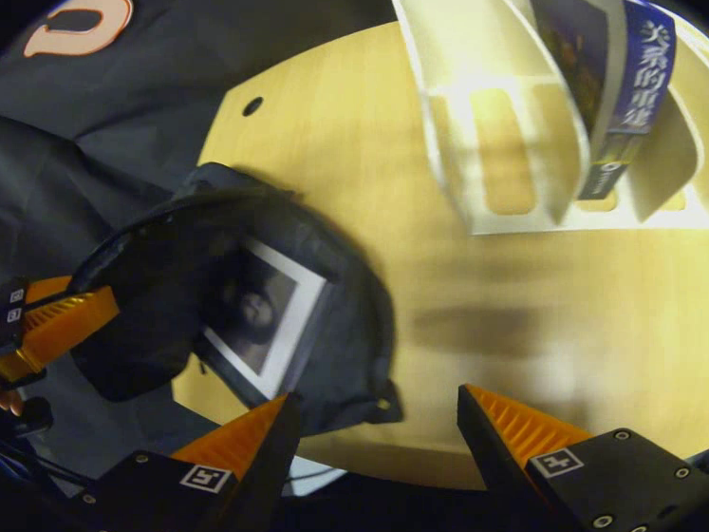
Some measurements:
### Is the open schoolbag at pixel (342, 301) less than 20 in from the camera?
yes

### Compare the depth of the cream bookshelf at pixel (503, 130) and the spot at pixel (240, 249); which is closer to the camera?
Of the cream bookshelf at pixel (503, 130) and the spot at pixel (240, 249), the shallower in depth is the cream bookshelf at pixel (503, 130).

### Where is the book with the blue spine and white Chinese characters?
It is in the cream rack.

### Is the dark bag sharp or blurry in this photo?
Blurry

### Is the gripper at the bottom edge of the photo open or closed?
Open

